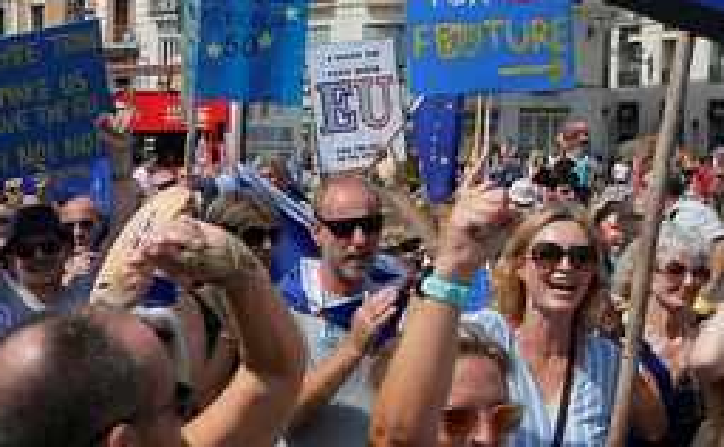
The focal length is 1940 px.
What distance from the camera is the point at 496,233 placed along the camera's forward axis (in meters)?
3.40

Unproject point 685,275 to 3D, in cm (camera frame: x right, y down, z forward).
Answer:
(103, 17, 630)

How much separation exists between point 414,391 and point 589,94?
6950 centimetres

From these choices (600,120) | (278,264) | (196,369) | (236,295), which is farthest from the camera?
(600,120)

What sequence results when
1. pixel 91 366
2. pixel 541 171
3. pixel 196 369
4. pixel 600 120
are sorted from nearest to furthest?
pixel 91 366, pixel 196 369, pixel 541 171, pixel 600 120

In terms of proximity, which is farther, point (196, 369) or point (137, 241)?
point (196, 369)

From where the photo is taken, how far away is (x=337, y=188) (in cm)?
568

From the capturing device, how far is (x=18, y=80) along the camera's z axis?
8.99 meters

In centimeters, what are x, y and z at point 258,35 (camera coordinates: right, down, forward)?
(-58, -106, 1093)

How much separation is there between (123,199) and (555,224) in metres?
3.11

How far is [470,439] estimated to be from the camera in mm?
3680

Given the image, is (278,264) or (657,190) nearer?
(657,190)

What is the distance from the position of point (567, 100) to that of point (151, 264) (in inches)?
2666

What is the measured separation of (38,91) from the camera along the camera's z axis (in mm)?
9036

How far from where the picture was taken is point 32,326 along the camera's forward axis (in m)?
2.46

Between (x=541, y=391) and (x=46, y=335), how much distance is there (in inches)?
104

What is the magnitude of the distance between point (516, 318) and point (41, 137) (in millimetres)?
4312

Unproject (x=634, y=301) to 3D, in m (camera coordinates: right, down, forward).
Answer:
(0.52, 0.15, 3.76)

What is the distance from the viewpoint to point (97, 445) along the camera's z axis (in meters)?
2.38

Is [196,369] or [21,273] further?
[21,273]

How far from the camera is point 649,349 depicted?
5708 millimetres

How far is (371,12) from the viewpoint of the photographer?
71.3m

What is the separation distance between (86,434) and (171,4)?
76874mm
